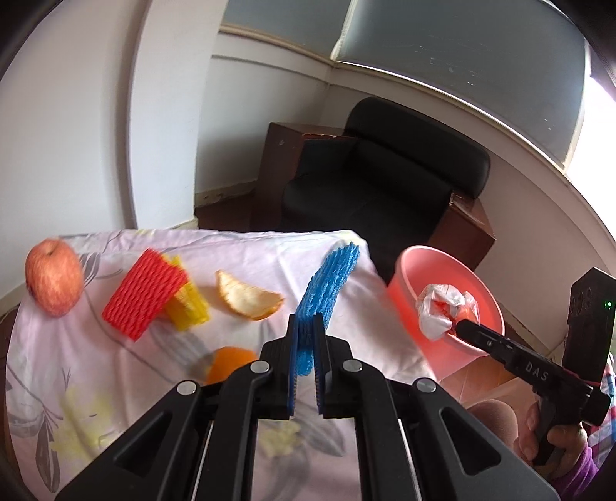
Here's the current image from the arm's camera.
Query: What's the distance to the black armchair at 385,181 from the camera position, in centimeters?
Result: 106.5 centimeters.
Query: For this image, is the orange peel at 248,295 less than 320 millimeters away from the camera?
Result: Yes.
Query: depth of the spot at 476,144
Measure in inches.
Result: 34.5 inches.
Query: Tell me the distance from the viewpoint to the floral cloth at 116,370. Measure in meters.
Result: 0.146 meters.
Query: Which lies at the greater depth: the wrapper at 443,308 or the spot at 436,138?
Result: The spot at 436,138.
